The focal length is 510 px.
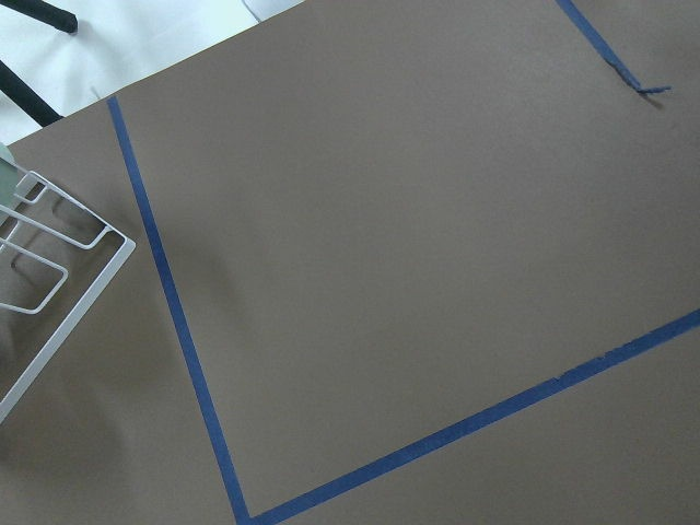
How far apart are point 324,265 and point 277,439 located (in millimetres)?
132

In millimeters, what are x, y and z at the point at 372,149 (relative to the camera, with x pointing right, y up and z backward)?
(18, 96, -418)

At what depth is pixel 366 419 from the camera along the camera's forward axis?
35.4 cm

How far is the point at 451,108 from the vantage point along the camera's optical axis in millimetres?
418

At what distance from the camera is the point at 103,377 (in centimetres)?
39.5

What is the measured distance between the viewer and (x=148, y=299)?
0.409 m

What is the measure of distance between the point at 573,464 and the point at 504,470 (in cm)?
4.3

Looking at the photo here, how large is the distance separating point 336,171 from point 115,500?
0.297 meters

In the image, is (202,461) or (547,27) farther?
(547,27)

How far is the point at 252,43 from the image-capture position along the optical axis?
47.3 cm

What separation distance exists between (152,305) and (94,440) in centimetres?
10.8

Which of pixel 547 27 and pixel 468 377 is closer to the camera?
pixel 468 377

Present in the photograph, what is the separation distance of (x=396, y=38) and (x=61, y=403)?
1.340 feet

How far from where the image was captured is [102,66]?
24.86 inches

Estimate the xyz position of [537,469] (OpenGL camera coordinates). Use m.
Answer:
(0.120, -0.132, -0.327)

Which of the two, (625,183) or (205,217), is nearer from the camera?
(625,183)

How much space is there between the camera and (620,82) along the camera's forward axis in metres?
0.401

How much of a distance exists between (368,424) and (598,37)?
359 millimetres

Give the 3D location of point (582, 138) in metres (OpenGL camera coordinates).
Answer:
(0.179, 0.098, -0.392)

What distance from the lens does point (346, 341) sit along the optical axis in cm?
37.3

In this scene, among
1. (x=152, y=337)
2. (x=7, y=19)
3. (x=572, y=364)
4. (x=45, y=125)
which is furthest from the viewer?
(x=7, y=19)

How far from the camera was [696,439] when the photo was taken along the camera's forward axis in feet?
1.043

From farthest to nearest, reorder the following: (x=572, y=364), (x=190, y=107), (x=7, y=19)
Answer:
(x=7, y=19)
(x=190, y=107)
(x=572, y=364)
